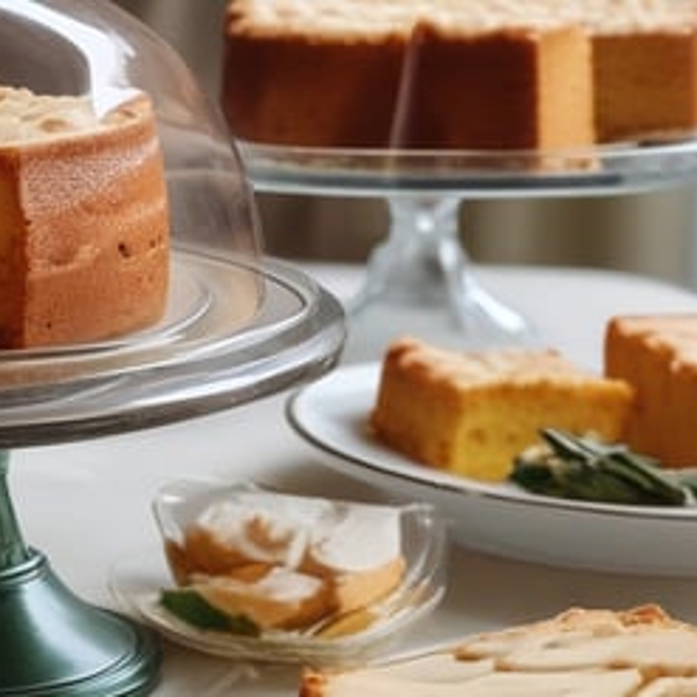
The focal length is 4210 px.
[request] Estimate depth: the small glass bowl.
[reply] 4.2 ft
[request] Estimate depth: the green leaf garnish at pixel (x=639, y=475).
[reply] 4.5 ft
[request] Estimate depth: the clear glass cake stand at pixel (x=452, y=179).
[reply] 5.3 ft
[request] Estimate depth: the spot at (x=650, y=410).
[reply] 4.9 ft
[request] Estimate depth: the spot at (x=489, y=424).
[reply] 4.8 ft
